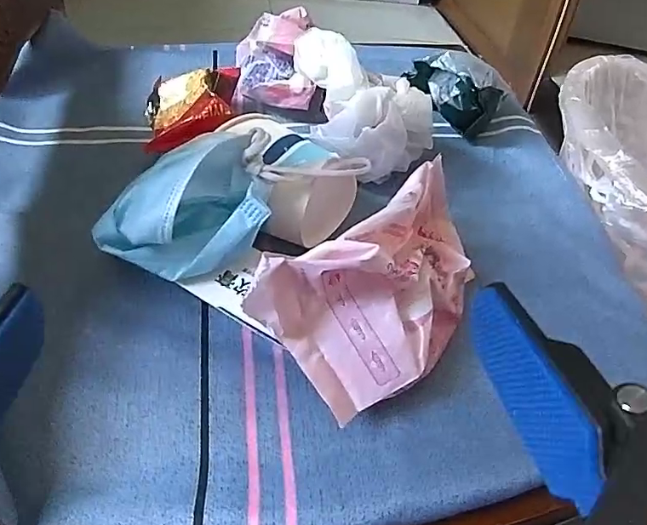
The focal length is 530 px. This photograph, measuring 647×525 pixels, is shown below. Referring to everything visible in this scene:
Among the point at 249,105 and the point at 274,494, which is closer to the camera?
the point at 274,494

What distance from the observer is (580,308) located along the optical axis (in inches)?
11.15

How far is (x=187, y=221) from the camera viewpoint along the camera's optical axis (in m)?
0.223

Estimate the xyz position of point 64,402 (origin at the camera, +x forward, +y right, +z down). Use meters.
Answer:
(0.210, -0.112, 0.068)

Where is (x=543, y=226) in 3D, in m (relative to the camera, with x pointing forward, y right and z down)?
(0.324, 0.145, -0.017)

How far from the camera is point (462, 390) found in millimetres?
244

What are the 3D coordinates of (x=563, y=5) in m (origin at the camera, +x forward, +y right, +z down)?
(1.016, 0.578, -0.553)

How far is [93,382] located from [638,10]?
6.800 ft

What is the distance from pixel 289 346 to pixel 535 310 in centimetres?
15.0

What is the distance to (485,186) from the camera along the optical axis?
0.343 m

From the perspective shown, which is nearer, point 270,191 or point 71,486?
point 71,486

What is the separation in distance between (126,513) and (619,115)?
52.0 cm

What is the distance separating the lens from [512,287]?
289 mm

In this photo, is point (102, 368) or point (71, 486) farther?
point (102, 368)

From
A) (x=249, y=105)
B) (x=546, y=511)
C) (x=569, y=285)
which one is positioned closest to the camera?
(x=546, y=511)

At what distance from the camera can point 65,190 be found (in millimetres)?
290

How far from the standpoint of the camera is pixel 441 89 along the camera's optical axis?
0.363 m

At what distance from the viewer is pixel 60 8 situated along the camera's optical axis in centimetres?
34.9

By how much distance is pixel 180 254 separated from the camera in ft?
0.754

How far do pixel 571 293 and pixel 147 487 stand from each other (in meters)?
0.247

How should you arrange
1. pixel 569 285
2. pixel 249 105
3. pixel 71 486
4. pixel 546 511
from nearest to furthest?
pixel 71 486, pixel 546 511, pixel 569 285, pixel 249 105

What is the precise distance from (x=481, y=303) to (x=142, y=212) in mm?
154

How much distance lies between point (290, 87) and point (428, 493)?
26.8cm
